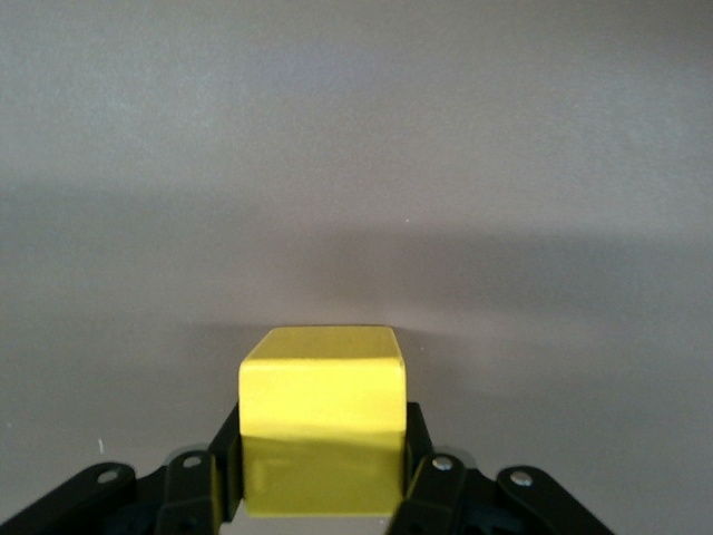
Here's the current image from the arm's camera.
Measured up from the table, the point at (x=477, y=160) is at 0.0 centimetres.
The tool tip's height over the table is 1.8 centimetres.
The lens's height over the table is 16.6 centimetres.
